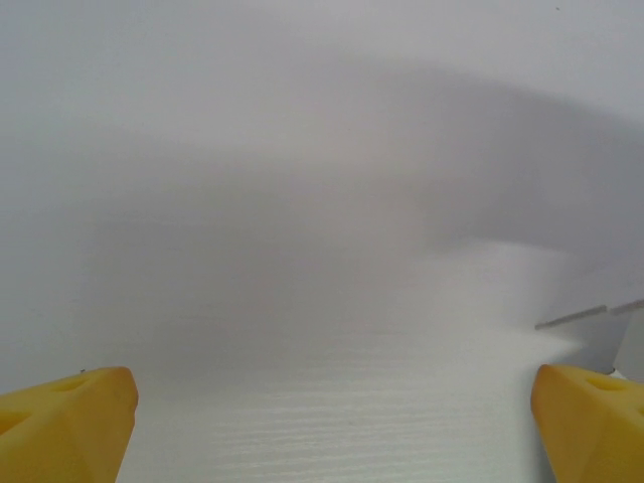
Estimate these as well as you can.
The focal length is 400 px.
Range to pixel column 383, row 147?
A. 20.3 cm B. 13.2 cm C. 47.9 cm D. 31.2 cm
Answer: A
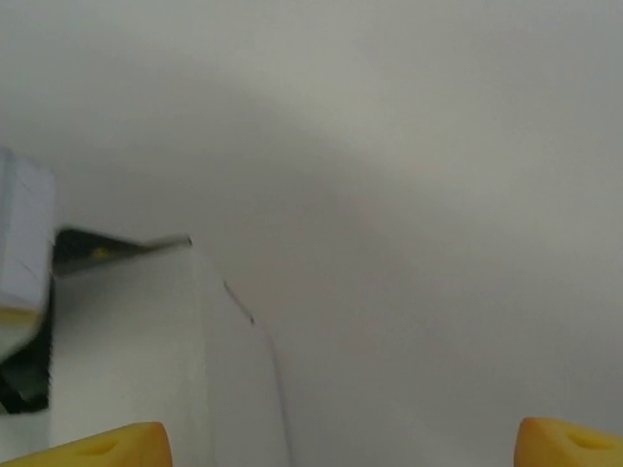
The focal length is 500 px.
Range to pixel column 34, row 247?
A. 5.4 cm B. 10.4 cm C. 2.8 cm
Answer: B
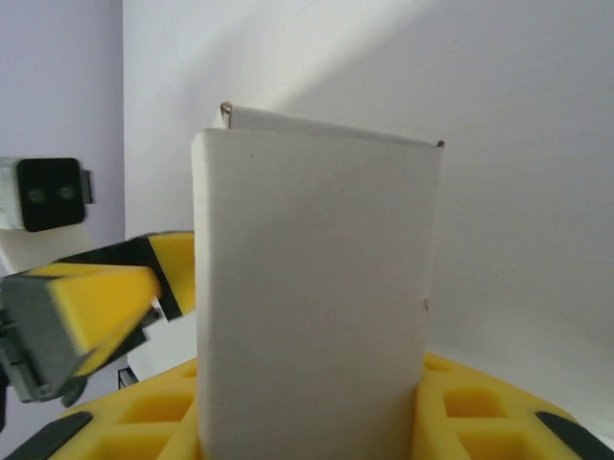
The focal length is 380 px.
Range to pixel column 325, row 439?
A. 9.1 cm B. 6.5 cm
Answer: B
